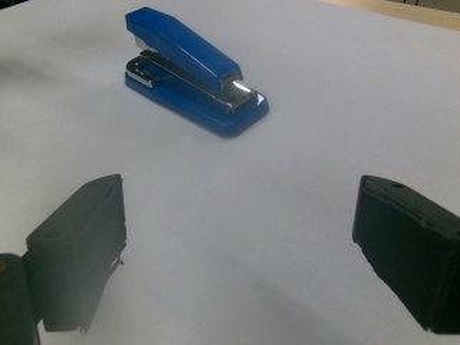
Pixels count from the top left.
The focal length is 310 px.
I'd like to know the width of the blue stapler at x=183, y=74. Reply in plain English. The span of the blue stapler at x=183, y=74 from edge to edge is 5.6 cm.
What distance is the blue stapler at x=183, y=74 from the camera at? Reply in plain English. From where the picture was taken, the blue stapler at x=183, y=74 is about 24.0 cm away.
